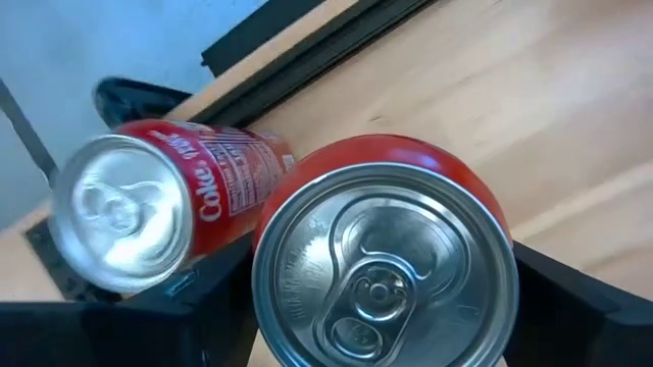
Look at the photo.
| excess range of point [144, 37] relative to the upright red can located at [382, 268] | 1051mm |
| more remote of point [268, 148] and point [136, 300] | Point [268, 148] |
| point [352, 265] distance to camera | 78mm |
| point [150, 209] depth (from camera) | 114mm |
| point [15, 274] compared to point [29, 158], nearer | Point [15, 274] |
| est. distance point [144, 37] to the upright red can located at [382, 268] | 1347mm |
